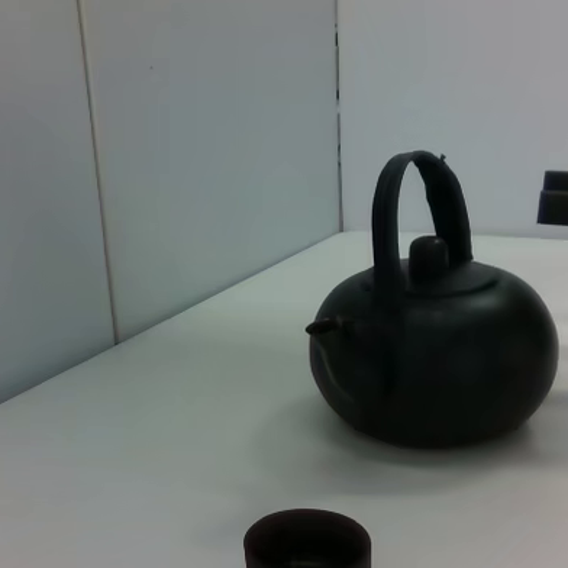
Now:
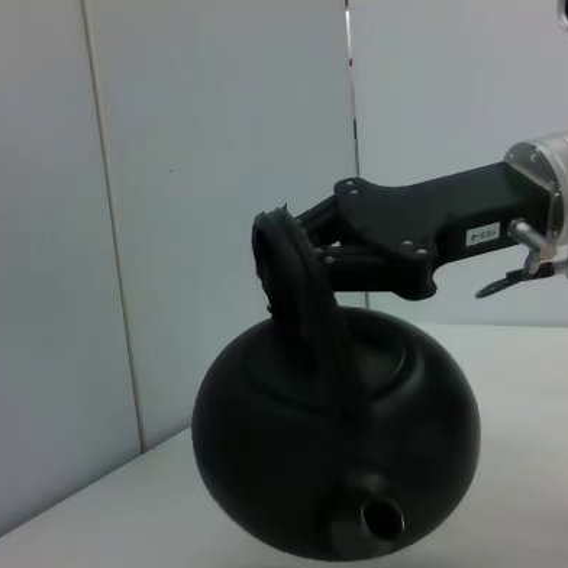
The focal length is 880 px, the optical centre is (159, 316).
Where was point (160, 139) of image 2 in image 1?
[144, 37]
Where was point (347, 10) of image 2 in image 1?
out of view
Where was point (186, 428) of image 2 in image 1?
[159, 324]
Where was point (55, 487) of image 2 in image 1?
[32, 372]
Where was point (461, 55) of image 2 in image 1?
out of view
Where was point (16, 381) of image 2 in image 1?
out of view
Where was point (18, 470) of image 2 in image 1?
out of view
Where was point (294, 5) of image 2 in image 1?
out of view
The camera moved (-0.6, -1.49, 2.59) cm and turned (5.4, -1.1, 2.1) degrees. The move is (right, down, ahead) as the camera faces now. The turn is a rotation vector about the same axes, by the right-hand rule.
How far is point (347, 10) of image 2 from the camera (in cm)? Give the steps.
Match in image 1: out of view, so can't triangulate
Estimated depth ≈ 90.9 cm
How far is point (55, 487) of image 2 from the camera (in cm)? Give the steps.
Match in image 1: (32, 372)
Lens distortion: small
With the camera's turn undone = (32, 372) rotated by (-5.4, 1.1, -2.1) degrees = (52, 460)
Shift in y = 460 - 487 = -27 px
Pixels from centre = 460 - 316 = 144 px
Depth = (focal length · move down - pixels from centre · move ahead) / shift = (880 · (-1.49) - 144 · 2.59) / (-27) = (-1311.2 - 372.96) / (-27) = -1684.16 / (-27) = 62.4 cm
